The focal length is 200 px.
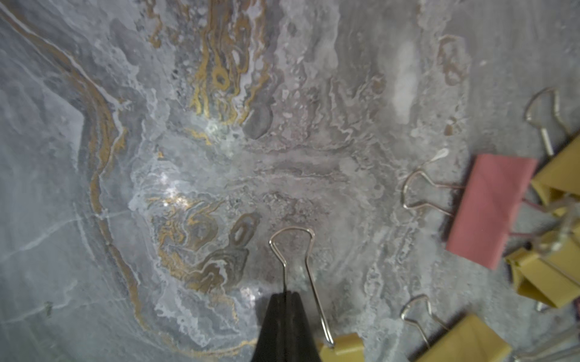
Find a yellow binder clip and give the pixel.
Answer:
[344,347]

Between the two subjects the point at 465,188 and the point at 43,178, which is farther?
the point at 465,188

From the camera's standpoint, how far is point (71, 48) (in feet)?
0.241

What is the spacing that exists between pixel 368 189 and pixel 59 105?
132mm

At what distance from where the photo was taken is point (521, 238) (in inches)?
4.74

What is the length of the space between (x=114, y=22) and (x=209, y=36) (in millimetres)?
33

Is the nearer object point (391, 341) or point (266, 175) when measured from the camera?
point (266, 175)

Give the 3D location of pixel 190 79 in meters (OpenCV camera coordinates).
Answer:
(-0.038, -0.039, 0.081)

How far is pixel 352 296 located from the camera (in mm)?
111

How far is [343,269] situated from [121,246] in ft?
0.344

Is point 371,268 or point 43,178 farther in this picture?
point 371,268

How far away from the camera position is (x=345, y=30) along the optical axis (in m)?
0.086

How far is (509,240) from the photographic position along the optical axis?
4.72 inches

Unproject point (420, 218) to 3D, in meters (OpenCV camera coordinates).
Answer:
(0.073, 0.017, 0.108)

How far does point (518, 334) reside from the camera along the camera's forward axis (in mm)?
137

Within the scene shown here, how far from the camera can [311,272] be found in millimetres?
105

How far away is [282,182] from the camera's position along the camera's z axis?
0.094m

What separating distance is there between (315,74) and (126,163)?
86 mm
